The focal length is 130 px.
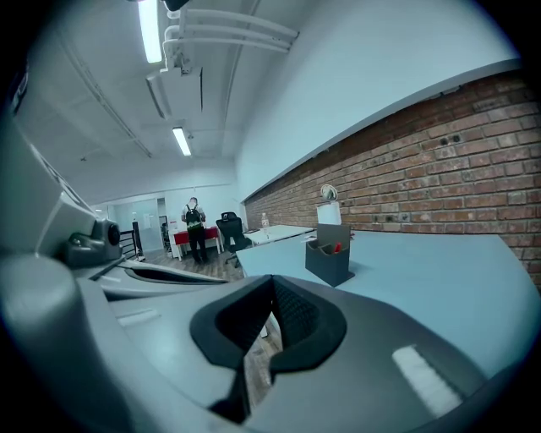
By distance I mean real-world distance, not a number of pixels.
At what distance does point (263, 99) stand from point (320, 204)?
179.5 centimetres

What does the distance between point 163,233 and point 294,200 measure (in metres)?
5.349

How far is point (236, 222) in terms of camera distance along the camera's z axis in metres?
2.153

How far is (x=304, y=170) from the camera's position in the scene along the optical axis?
1.235m

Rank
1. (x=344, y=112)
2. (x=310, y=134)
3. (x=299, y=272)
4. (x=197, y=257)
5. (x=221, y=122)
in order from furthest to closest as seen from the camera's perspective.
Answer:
(x=197, y=257) → (x=221, y=122) → (x=310, y=134) → (x=344, y=112) → (x=299, y=272)

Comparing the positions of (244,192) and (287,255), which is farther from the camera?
(244,192)

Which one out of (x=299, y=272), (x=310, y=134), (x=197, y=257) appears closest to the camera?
(x=299, y=272)

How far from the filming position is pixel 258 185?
2.185m

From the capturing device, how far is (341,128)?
0.645 m

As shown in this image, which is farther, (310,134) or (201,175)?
(201,175)

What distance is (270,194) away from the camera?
2.110 meters

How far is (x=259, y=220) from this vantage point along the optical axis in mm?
2875

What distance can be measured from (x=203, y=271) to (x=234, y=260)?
0.703m

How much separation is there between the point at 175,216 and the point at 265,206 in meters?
3.065

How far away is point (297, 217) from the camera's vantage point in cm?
146.9

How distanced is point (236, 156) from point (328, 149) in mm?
3496

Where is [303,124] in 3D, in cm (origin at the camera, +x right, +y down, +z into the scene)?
(26.7, -76.2, 94.3)

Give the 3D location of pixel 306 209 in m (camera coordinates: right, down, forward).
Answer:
(0.355, -0.049, 1.307)

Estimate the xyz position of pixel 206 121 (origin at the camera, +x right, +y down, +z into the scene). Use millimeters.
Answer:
(-1432, -2014, 2232)

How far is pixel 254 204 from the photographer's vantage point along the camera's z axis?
3.014m

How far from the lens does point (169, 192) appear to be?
334.3 centimetres

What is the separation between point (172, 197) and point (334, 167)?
437.3 centimetres
